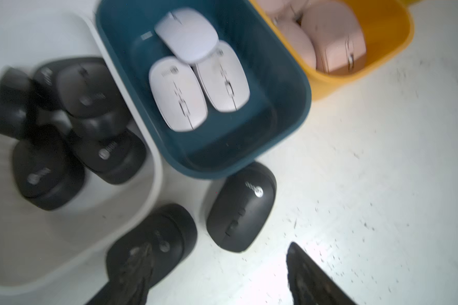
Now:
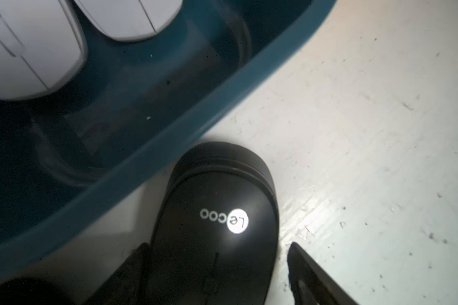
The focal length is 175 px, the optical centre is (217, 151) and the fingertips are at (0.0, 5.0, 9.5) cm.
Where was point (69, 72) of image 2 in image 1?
[201, 123]
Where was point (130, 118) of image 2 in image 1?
[218, 144]
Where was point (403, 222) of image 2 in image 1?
[349, 215]
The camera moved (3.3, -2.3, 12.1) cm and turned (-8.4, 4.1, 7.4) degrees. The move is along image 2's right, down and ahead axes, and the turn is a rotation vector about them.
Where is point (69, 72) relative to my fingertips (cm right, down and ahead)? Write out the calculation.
Match in image 1: (201, 123)
Lens distortion: small
Corrected for the turn = (201, 123) rotated by (8.4, -4.1, -7.4) degrees = (182, 99)
Parallax in x = 182 − 69 = 113 px
Pixels from centre = 182 − 217 = -35 px
Depth = (focal length × move right − pixels from centre × move ahead) ÷ parallax = (175 × 3.3 − (-35) × 12.1) ÷ 113 = (577.5 − (-423.5)) ÷ 113 = 1001 ÷ 113 = 8.9 cm
Right of the camera ≈ -7.5 cm
Down from the camera ≈ -3.8 cm
From the fingertips = (right, down, depth) − fingertips = (-7.5, -3.8, 8.9) − (0.0, 5.0, 9.5) = (-7.5, -8.8, -0.6) cm
Would closing now pinch that exact spot? no
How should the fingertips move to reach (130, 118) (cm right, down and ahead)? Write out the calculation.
Match in image 1: (218, 144)
Lens distortion: small
Corrected for the turn = (218, 144) rotated by (8.4, -4.1, -7.4) degrees = (203, 119)
Parallax in x = 203 − 130 = 73 px
Pixels from centre = 203 − 217 = -14 px
Depth = (focal length × move right − pixels from centre × move ahead) ÷ parallax = (175 × 3.3 − (-14) × 12.1) ÷ 73 = (577.5 − (-169.4)) ÷ 73 = 746.9 ÷ 73 = 10.2 cm
Right of the camera = (x − centre x) × depth ÷ focal length = (130 − 217) × 10.2 ÷ 175 = -5.1 cm
Down from the camera = (y − centre y) × depth ÷ focal length = (118 − 151) × 10.2 ÷ 175 = -1.9 cm
From the fingertips = (right, down, depth) − fingertips = (-5.1, -1.9, 10.2) − (0.0, 5.0, 9.5) = (-5.1, -6.9, 0.7) cm
Would closing now pinch that exact spot? no
